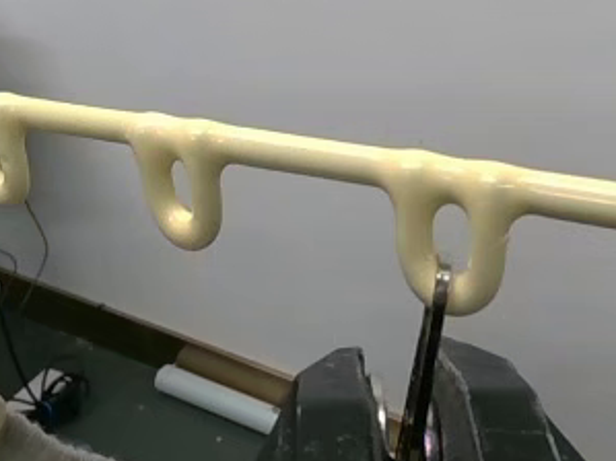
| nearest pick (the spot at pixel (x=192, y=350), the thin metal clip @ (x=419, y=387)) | thin metal clip @ (x=419, y=387) |
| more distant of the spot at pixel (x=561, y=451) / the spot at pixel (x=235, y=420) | spot at pixel (x=235, y=420) |
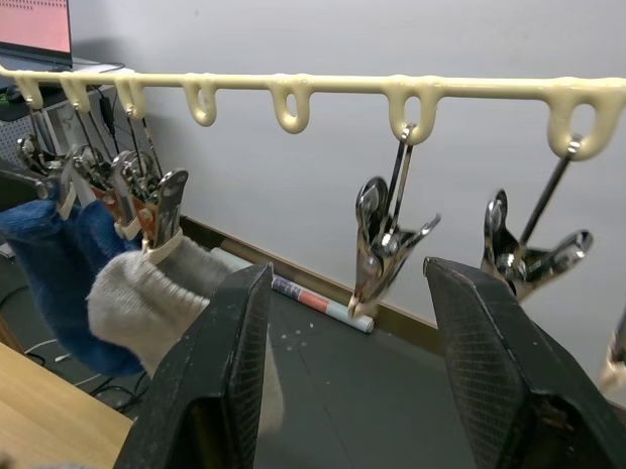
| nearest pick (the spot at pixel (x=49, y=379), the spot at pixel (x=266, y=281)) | spot at pixel (x=266, y=281) |
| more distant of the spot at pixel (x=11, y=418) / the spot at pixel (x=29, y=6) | spot at pixel (x=29, y=6) |
